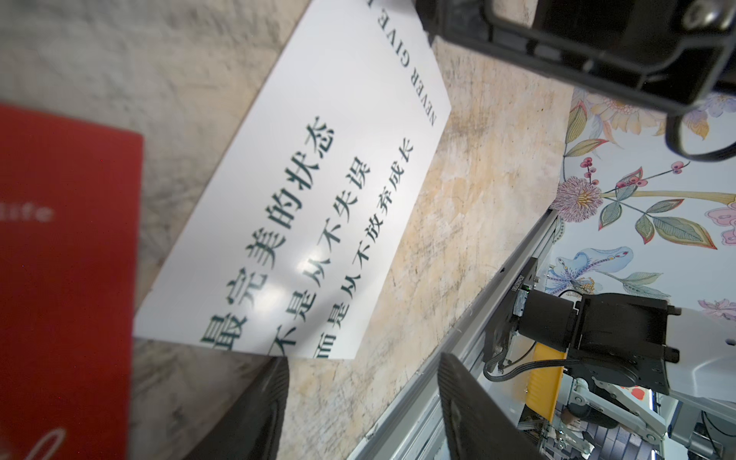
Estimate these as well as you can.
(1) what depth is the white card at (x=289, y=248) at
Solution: 91 millimetres.
